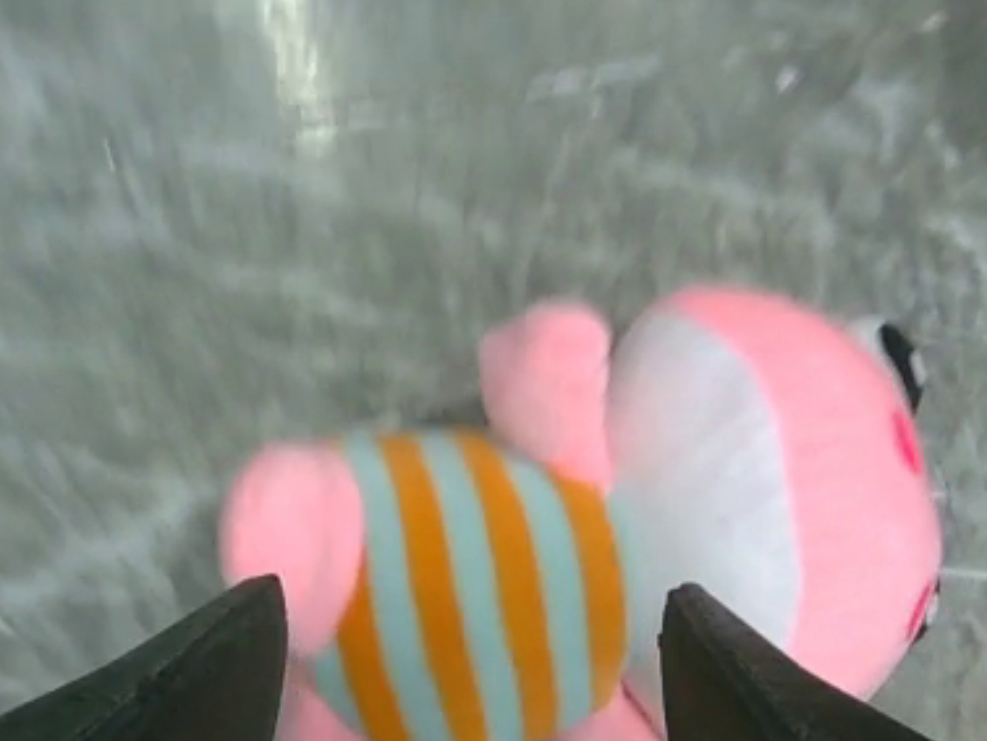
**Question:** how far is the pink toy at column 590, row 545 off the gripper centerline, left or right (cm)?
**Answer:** right by 2.4

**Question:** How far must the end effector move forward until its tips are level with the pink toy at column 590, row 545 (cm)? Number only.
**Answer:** 5.5

